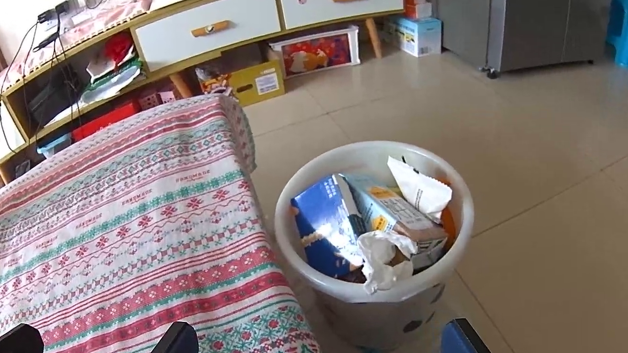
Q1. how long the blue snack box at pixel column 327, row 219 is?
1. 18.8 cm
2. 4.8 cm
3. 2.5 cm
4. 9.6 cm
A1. 4

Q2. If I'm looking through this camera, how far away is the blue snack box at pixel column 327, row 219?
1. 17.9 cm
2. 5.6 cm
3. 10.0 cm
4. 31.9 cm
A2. 4

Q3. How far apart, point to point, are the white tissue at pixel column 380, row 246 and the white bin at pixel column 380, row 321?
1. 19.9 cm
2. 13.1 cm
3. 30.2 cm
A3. 2

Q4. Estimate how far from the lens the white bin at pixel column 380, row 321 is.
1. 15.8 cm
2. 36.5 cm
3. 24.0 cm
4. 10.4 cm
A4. 2

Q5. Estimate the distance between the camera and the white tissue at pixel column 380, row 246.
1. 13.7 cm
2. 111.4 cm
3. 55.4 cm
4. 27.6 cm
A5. 4

